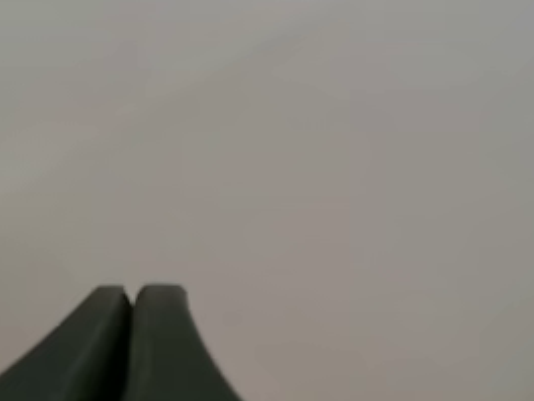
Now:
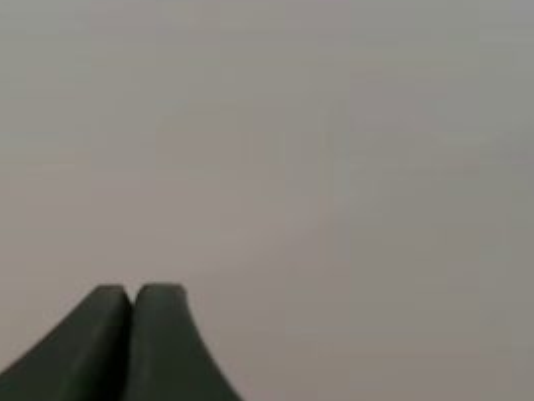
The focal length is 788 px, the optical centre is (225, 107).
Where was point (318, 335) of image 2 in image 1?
[69, 279]
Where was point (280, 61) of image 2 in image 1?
out of view
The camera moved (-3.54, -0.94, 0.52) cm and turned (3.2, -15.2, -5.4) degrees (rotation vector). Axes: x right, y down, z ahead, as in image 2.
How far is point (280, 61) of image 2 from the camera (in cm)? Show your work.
Same point in image 1: out of view, so can't triangulate
Depth ≈ 41.9 cm
